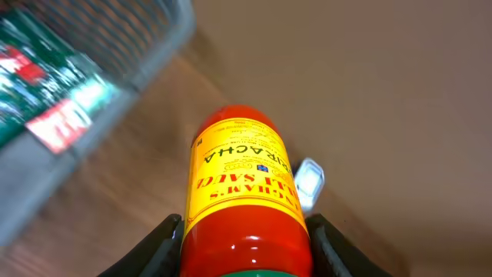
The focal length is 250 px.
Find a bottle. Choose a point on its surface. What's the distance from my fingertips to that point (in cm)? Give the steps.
Where the fingertips would meet: at (244, 227), depth ≈ 9.5 cm
Bottle: at (247, 238), depth ≈ 7.7 cm
Forward = object depth - fingertip depth = 7.7 - 9.5 = -1.8 cm
Right of the fingertips ≈ 0.1 cm
Down from the fingertips ≈ -0.3 cm
Straight-line distance = √(forward² + right² + down²) = √((-1.8)² + 0.1² + (-0.3)²) = 1.8 cm
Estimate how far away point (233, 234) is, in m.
0.08
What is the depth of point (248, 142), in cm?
11.3
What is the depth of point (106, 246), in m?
0.43
